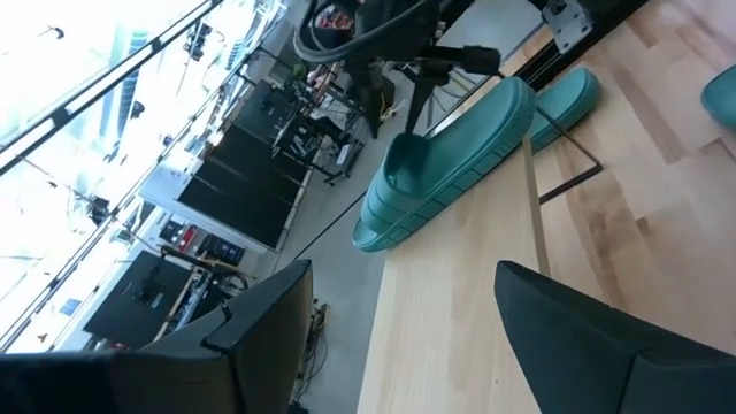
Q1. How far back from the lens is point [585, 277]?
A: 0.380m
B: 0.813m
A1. A

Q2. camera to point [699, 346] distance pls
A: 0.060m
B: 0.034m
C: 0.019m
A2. A

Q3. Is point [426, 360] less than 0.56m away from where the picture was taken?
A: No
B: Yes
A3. B

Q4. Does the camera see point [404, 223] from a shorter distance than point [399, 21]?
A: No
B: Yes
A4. A

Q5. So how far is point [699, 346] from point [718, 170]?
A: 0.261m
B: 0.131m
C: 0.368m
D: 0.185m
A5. C

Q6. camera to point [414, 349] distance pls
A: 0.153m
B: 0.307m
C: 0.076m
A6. B

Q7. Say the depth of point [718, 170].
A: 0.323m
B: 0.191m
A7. A

